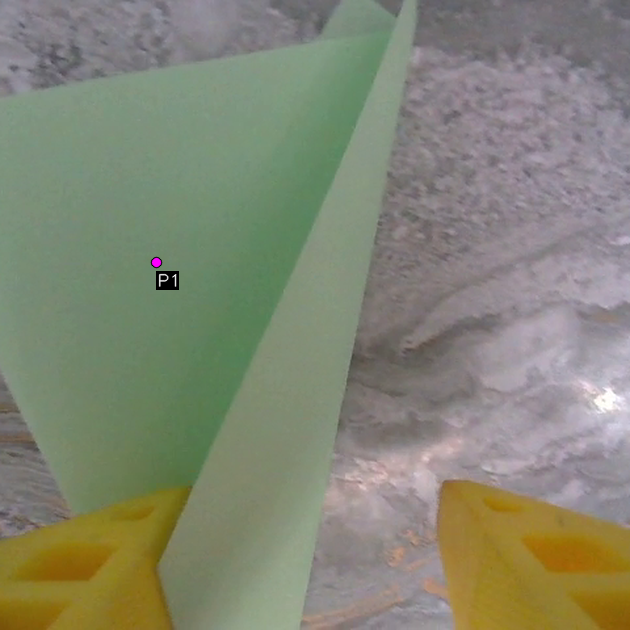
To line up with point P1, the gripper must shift left.
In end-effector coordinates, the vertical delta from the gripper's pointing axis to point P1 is four centimetres up.
